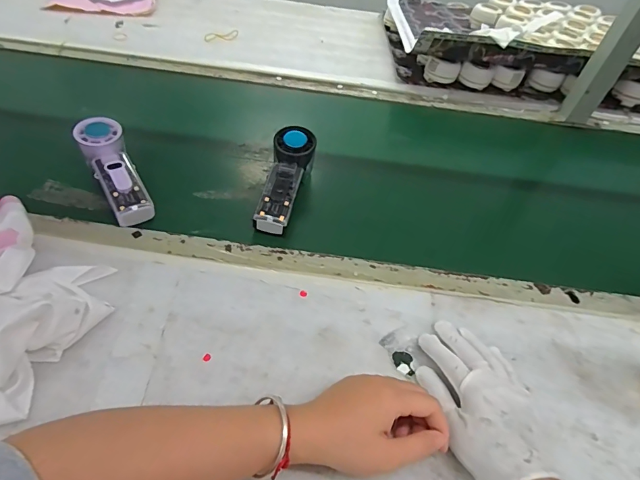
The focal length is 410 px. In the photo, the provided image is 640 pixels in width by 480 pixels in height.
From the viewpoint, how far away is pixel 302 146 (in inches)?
22.30

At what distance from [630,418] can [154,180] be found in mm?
690

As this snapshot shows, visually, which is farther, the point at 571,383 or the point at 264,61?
the point at 264,61

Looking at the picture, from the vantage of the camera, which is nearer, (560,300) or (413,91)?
(560,300)

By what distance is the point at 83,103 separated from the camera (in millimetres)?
717

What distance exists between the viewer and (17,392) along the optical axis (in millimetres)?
323

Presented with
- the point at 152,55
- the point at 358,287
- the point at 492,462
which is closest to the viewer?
the point at 492,462

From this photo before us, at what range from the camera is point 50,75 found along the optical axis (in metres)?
0.679

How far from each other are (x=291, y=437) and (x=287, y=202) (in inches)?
11.55

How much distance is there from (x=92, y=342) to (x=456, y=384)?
13.28 inches

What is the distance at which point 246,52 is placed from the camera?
86.7cm

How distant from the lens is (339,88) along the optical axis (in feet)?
2.657

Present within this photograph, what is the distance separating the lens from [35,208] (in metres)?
0.490

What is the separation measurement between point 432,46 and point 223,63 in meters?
0.407

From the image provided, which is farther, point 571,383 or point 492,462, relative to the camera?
point 571,383

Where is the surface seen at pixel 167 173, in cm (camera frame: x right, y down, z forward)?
(-26.7, -11.4, 69.5)

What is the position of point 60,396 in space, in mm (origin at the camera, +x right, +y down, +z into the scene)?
(-227, 137, 335)

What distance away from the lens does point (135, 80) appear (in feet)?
2.527

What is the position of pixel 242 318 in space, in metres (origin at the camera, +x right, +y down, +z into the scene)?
(-0.081, 0.081, 0.415)

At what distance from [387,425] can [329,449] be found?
4.8 centimetres

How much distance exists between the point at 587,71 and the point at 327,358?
74.3cm

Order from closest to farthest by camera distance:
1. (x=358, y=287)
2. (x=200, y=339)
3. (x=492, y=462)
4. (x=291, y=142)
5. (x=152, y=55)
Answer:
(x=492, y=462)
(x=200, y=339)
(x=358, y=287)
(x=291, y=142)
(x=152, y=55)

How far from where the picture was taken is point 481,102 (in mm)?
834
